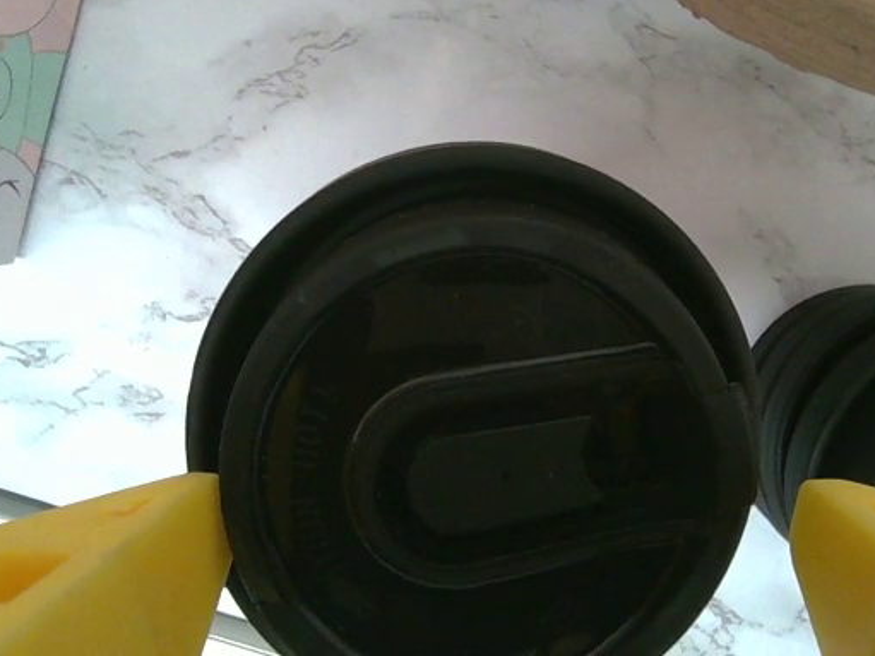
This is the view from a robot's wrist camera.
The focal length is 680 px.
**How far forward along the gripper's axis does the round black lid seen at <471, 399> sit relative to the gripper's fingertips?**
0.7 cm

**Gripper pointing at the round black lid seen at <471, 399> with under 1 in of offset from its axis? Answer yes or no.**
yes

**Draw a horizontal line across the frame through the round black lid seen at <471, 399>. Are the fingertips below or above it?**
below

